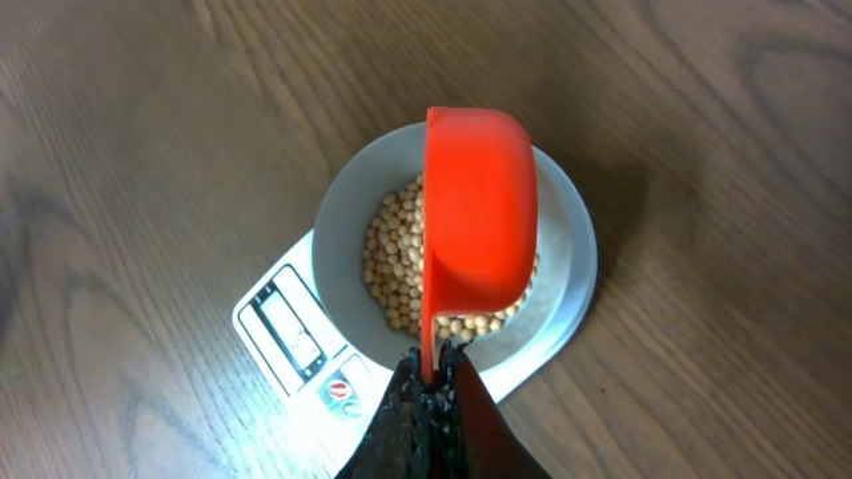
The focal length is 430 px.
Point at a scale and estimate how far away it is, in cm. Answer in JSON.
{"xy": [326, 379], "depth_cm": 26.4}
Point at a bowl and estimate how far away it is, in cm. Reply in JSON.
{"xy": [386, 165], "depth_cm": 22.4}
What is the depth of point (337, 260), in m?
0.22
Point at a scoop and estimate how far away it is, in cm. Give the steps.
Pixel: (481, 198)
Opposite edges: (424, 244), (534, 247)
Size in the image = √((534 - 424)² + (247 - 244)²) = 110 px
Actual size ≈ 2.8 cm
Depth = focal length × actual size / size in the image = 430 × 2.8 / 110 = 10.9 cm
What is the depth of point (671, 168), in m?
0.26
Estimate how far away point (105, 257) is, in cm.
33.8
